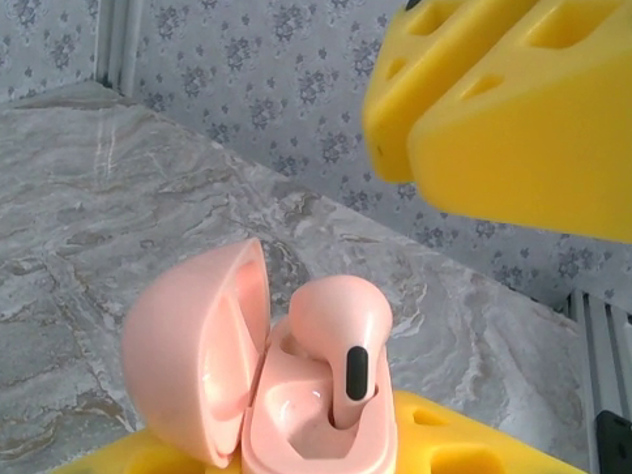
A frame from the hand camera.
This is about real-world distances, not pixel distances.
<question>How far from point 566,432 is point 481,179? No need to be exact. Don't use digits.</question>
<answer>Eighteen inches</answer>
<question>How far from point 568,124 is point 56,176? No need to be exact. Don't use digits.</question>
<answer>Twenty-one inches</answer>
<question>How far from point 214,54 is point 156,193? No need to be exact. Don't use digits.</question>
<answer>Eleven inches</answer>
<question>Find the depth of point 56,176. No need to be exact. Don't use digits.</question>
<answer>Twenty inches</answer>
